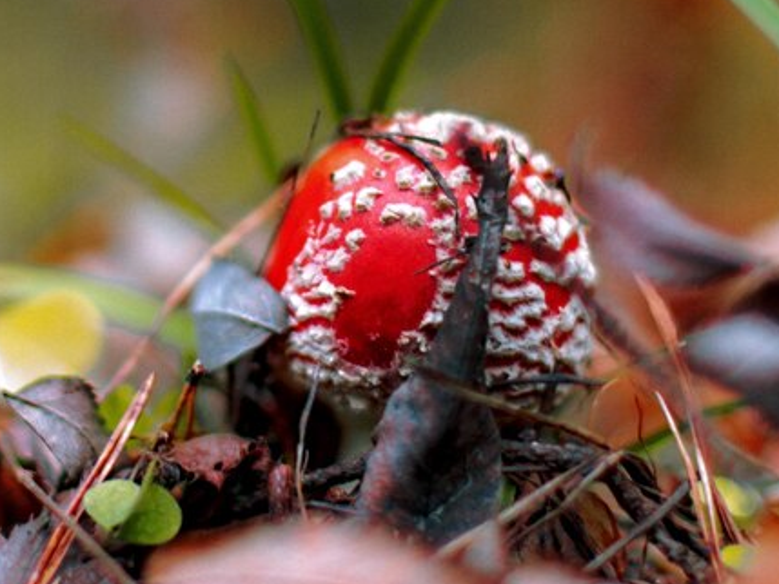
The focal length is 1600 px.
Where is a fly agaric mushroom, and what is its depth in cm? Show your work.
Pixel: (416, 254)
Opposite edges: (275, 247), (594, 272)
Span in pixels = √((594 - 275)² + (272 - 247)²) = 320 px
True span ≈ 4.3 cm
Depth = focal length · true span / span in pixels = 1600 · 4.3 / 320 = 21.5 cm
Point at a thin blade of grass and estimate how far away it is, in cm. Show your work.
Pixel: (146, 176)
Opposite edges: (68, 122), (224, 229)
Span in pixels = √((224 - 68)² + (229 - 122)²) = 189 px
True span ≈ 3.1 cm
Depth = focal length · true span / span in pixels = 1600 · 3.1 / 189 = 26.2 cm
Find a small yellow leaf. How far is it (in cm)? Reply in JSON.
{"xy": [40, 340], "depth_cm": 23.3}
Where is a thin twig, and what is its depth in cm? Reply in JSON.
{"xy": [33, 485], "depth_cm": 18.4}
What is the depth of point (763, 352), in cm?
23.4
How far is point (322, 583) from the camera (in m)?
0.147
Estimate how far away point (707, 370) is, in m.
0.232
